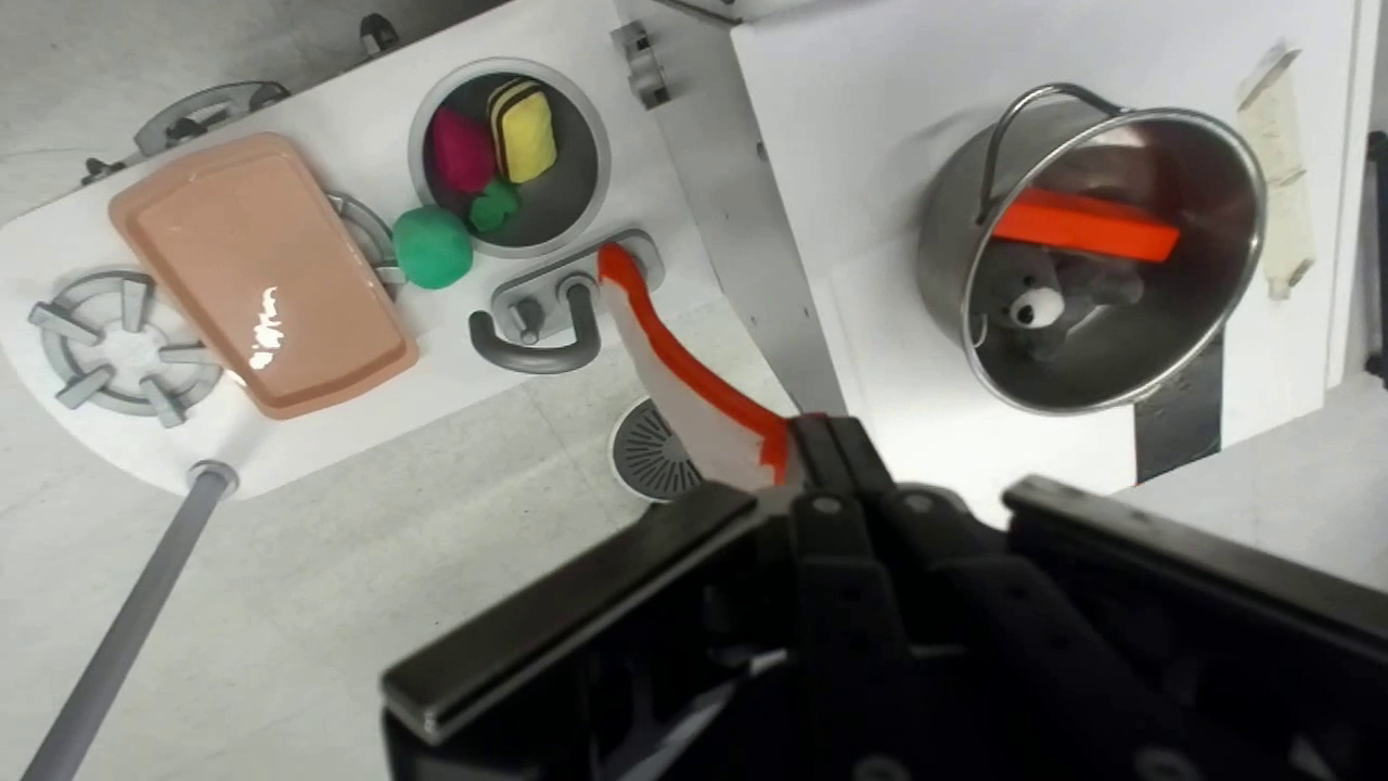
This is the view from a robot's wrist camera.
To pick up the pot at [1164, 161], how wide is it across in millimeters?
Around 126 millimetres

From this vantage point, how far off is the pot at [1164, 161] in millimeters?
Around 317 millimetres

